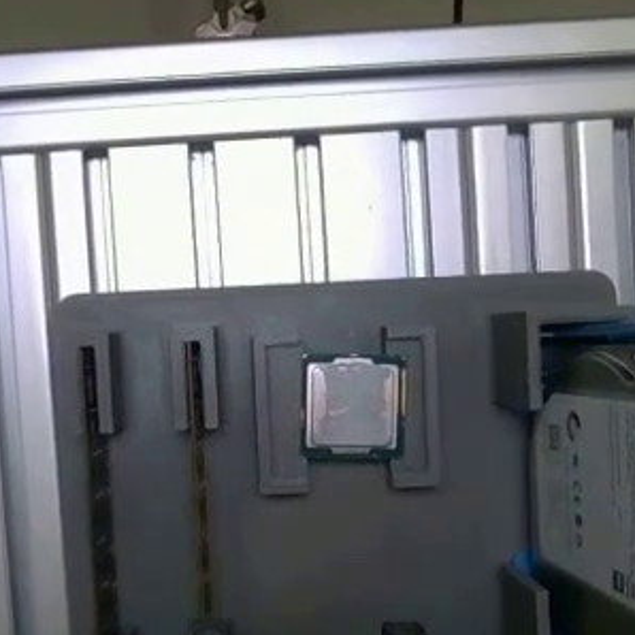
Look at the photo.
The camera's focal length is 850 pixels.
- Tell me how far into the scene the grey tray at (312,574) sits, measured from the camera. Round it. Spell it out.
- thirty-one centimetres
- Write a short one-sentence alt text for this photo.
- A grey tray holds computer parts in front of a ribbed metal surface.
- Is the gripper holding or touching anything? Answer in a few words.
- Nothing that can be seen.
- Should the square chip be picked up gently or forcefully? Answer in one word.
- Gently
- Tell me the distance from the viewpoint to the thing at (201,508). Round it. Spell it out.
- thirty-one centimetres
- Set the gripper width for the processor chip at (350,408): how wide is it? Round it. Spell it out.
- three centimetres
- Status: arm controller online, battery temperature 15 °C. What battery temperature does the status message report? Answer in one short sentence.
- The battery temperature is 15 °C.
